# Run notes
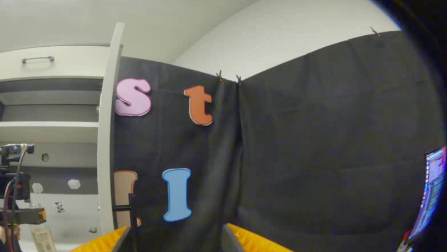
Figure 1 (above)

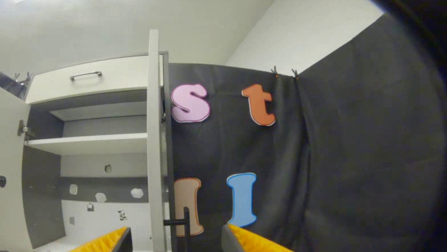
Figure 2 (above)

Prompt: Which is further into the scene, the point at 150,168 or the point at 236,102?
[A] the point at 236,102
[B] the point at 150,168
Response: A

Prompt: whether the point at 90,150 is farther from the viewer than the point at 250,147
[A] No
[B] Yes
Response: A

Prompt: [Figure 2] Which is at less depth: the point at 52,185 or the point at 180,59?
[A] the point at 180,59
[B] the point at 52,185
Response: B

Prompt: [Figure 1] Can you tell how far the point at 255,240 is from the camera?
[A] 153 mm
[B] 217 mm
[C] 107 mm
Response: C

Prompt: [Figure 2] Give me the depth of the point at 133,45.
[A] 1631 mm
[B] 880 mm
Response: A

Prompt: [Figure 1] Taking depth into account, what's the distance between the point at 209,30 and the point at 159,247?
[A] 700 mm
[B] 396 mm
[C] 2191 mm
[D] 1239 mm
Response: C

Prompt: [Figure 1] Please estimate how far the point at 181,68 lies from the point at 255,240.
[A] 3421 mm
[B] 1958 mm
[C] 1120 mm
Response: C

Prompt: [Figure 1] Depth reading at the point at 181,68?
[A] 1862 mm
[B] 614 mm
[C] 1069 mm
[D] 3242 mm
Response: C

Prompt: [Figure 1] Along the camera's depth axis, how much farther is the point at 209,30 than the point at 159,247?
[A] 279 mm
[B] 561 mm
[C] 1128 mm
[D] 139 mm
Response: C

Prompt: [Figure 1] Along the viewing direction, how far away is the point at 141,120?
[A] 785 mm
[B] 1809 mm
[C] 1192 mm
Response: A

